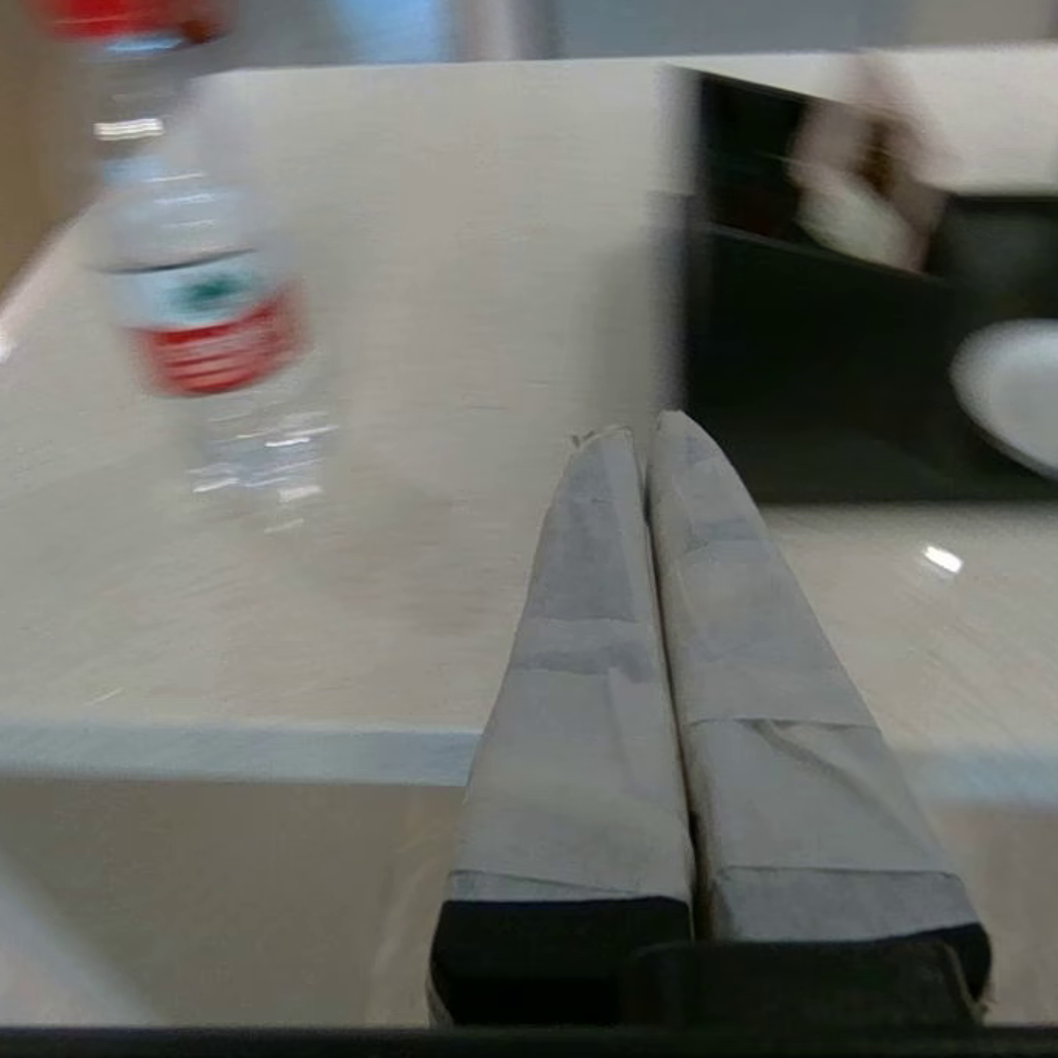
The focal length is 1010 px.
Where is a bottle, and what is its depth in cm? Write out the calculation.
Position in the image: (187, 252)
Opposite edges: (98, 262), (250, 198)
Size in the image = sqrt((250 - 98)**2 + (262 - 198)**2) = 165 px
Actual size ~ 5.6 cm
Depth = focal length * actual size / size in the image = 1010 * 5.6 / 165 = 34.3 cm
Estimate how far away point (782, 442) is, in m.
0.43
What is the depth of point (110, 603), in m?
0.40
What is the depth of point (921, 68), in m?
0.69
